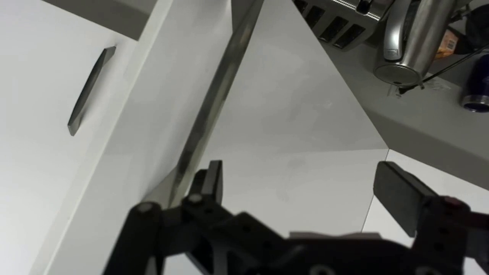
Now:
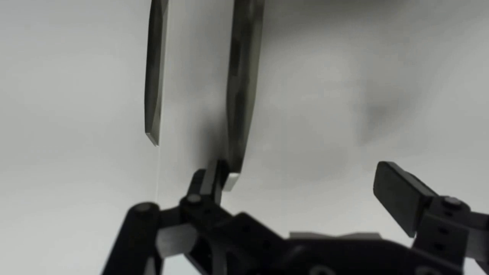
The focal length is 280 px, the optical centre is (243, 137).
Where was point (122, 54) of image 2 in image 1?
[69, 77]
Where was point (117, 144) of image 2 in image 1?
[43, 129]
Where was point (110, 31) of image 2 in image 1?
[66, 62]
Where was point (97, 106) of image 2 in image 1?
[39, 102]
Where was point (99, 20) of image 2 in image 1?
[62, 54]
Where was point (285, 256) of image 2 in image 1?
on the gripper
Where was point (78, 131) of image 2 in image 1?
[19, 113]
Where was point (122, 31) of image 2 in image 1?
[74, 65]
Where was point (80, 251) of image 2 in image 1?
out of view
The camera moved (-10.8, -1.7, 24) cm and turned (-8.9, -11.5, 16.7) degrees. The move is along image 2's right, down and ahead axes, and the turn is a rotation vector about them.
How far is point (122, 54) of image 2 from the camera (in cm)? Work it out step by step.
Match in image 1: (69, 77)
Lens distortion: small
Corrected for the turn = (69, 77) rotated by (8.9, 11.5, -16.7) degrees = (120, 81)
Shift in y = 81 − 54 = 27 px
Pixels from centre = 81 − 137 = -56 px
Depth = (focal length × move down − pixels from centre × move ahead) / shift = (280 × (-1.7) − (-56) × 24) / 27 = (-476 − (-1344)) / 27 = 868 / 27 = 32.1 cm
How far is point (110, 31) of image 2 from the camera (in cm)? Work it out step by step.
Match in image 1: (66, 62)
Lens distortion: small
Corrected for the turn = (66, 62) rotated by (8.9, 11.5, -16.7) degrees = (113, 68)
Shift in y = 68 − 31 = 37 px
Pixels from centre = 68 − 137 = -69 px
Depth = (focal length × move down − pixels from centre × move ahead) / shift = (280 × (-1.7) − (-69) × 24) / 37 = (-476 − (-1656)) / 37 = 1180 / 37 = 31.9 cm
